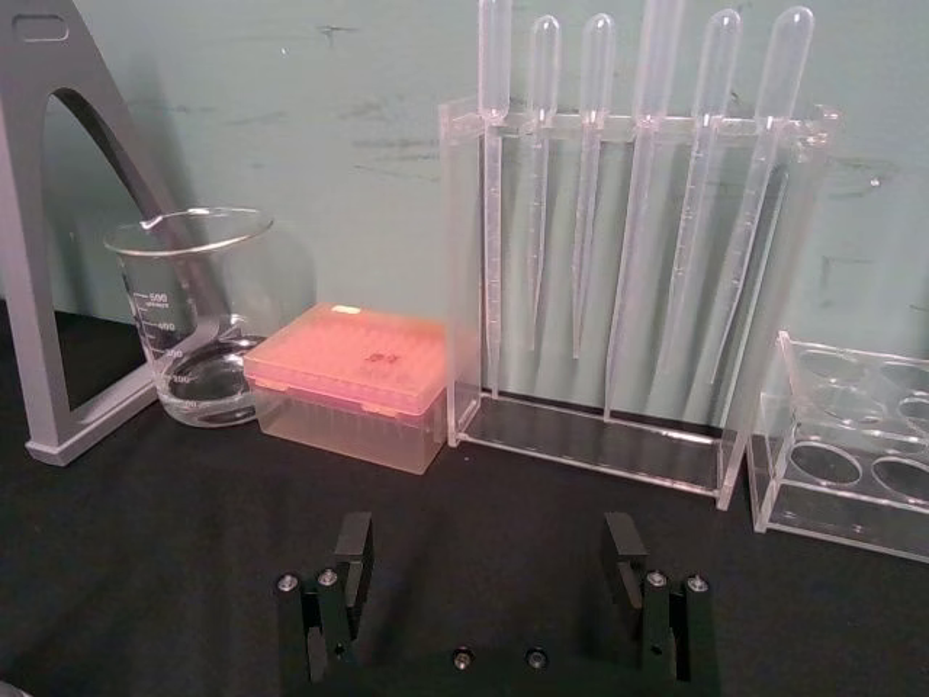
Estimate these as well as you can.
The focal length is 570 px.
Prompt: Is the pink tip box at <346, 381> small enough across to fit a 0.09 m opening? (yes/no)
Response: no

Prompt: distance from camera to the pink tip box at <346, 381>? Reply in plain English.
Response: From the viewpoint of this photo, the pink tip box at <346, 381> is 310 mm away.

